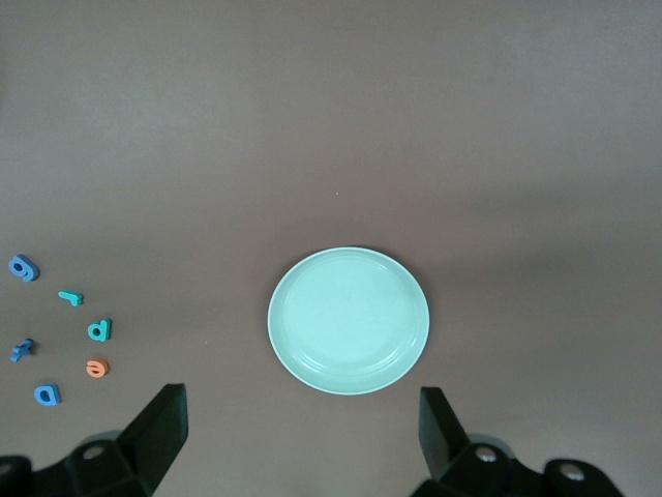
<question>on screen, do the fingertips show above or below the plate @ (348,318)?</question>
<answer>below</answer>
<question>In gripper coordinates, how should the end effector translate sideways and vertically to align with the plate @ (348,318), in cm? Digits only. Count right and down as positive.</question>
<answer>(3.2, 6.7)</answer>
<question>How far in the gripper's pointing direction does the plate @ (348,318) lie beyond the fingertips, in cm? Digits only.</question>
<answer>34.0</answer>
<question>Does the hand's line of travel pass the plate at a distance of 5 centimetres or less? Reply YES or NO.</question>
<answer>NO</answer>
